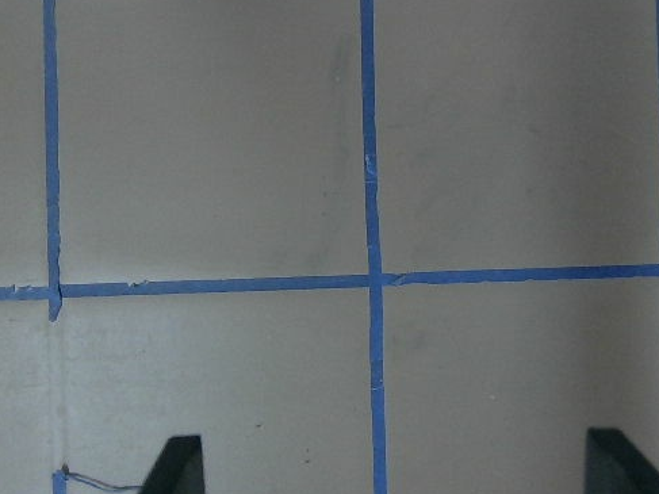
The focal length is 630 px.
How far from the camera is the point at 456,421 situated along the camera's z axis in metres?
0.499

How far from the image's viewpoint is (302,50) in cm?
48.3

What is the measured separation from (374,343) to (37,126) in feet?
1.009

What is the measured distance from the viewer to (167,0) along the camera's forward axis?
47.9cm

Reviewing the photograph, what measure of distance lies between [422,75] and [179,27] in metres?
0.192

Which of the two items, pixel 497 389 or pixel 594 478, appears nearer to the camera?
pixel 594 478

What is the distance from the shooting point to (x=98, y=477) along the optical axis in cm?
49.6

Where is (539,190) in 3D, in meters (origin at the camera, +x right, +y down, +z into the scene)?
(0.165, -0.045, 0.492)

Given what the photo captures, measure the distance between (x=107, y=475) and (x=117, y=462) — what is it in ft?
0.042

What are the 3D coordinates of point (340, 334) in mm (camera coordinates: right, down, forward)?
(9, 68, 494)

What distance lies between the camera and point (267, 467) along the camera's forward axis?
498 mm

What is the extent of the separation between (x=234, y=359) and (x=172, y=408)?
61mm

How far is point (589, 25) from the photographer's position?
486mm

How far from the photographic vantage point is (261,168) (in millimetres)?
487

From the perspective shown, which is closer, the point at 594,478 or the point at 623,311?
the point at 594,478

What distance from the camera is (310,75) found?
48.4cm

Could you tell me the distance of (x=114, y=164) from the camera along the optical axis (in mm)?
484

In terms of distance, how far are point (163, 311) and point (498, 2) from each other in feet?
1.168

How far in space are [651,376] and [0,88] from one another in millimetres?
555

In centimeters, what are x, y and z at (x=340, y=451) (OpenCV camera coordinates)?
(0.9, 15.9, 49.9)
